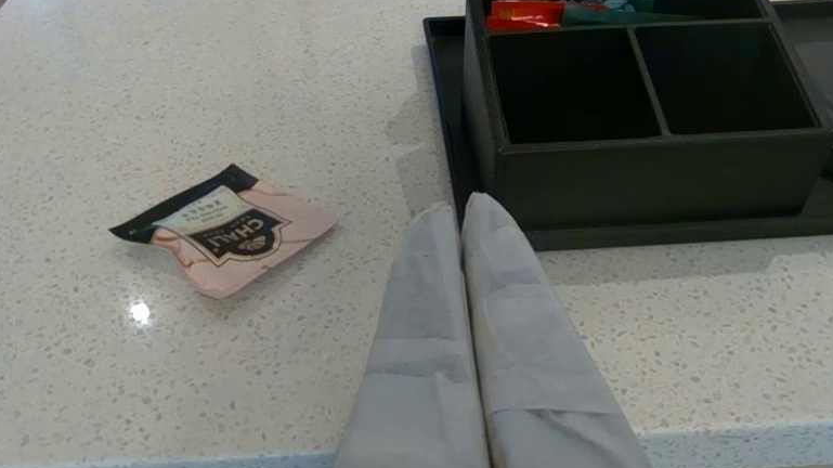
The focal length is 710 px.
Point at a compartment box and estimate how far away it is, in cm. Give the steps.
Pixel: (646, 122)
Opposite edges: (644, 23), (653, 221)
Size in the image = sqrt((653 - 644)**2 + (221 - 23)**2) = 198 px
Real size ~ 10.0 cm
Distance = focal length * real size / size in the image = 710 * 10.0 / 198 = 35.9 cm
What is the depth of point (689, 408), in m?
0.30
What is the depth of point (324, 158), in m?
0.43
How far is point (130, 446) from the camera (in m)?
0.30
